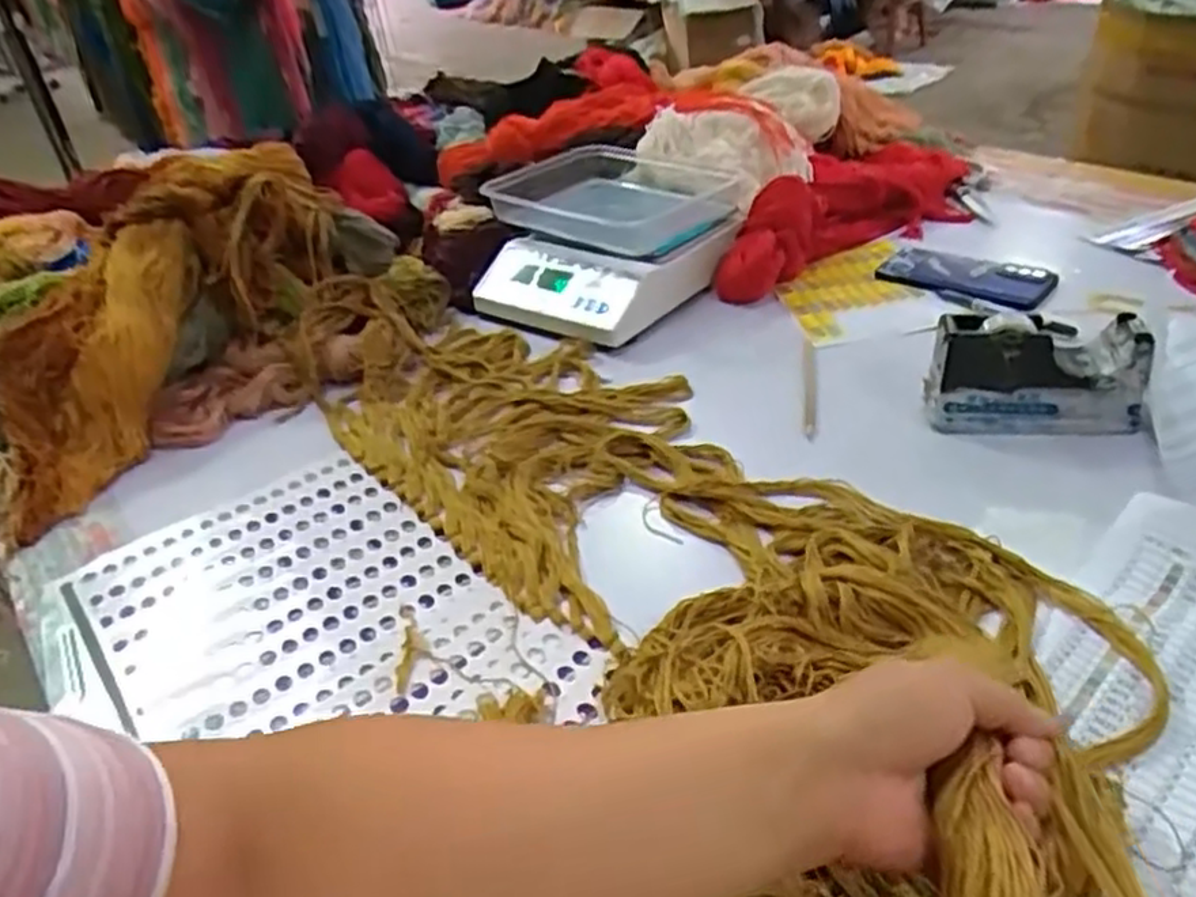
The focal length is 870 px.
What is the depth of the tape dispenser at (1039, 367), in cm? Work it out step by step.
Opposite edges: (926, 375), (1150, 375)
True size ~ 17.0 cm
Size in pixels = 1150 - 926 = 224 px
Depth = focal length * true size / size in pixels = 870 * 17.0 / 224 = 66.0 cm
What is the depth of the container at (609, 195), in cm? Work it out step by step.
Opposite edges: (501, 175), (717, 226)
True size ~ 23.8 cm
Size in pixels = sqrt((717 - 501)**2 + (226 - 175)**2) = 222 px
Depth = focal length * true size / size in pixels = 870 * 23.8 / 222 = 93.3 cm
